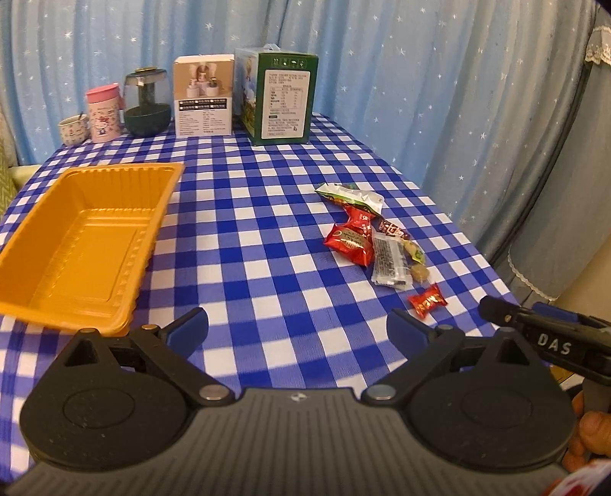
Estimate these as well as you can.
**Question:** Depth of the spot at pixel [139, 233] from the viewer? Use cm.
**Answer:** 35.0 cm

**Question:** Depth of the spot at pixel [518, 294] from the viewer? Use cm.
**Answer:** 99.3 cm

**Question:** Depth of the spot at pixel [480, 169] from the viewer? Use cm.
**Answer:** 95.4 cm

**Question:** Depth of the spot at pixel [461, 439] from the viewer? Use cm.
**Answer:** 3.9 cm

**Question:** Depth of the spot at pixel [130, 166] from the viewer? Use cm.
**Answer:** 35.9 cm

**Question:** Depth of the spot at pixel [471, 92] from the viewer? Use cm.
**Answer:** 78.2 cm

